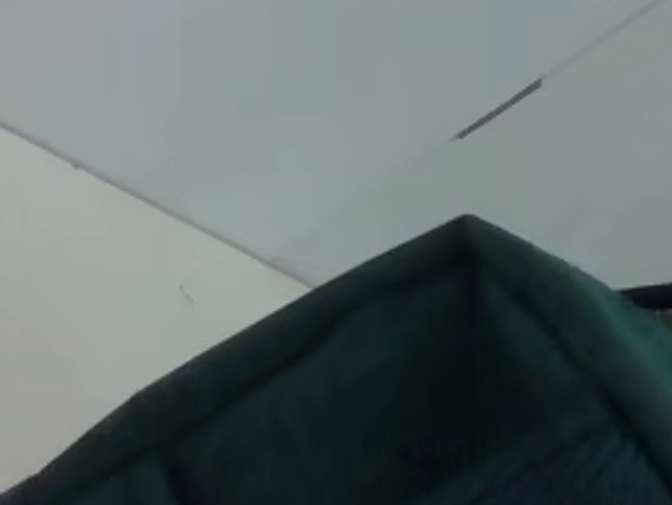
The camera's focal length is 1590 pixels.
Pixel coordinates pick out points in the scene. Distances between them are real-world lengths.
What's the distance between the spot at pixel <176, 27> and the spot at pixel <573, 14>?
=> 182mm
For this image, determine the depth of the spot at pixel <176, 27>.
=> 518mm
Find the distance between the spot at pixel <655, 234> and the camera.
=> 882mm
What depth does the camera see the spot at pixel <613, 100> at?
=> 710mm
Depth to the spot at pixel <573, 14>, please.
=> 625mm
